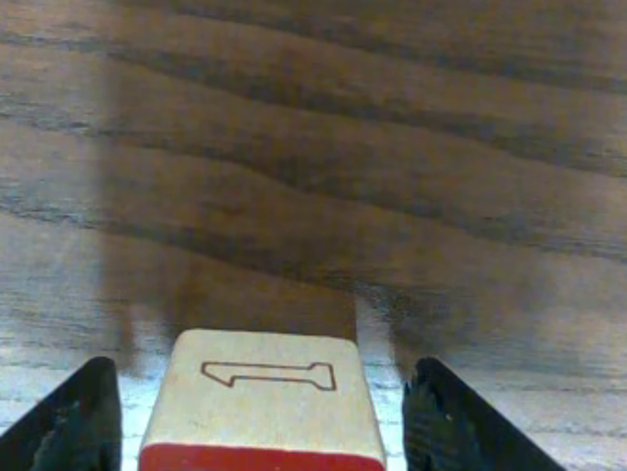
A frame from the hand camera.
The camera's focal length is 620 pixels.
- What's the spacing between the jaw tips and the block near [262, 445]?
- It's 1.0 inches.
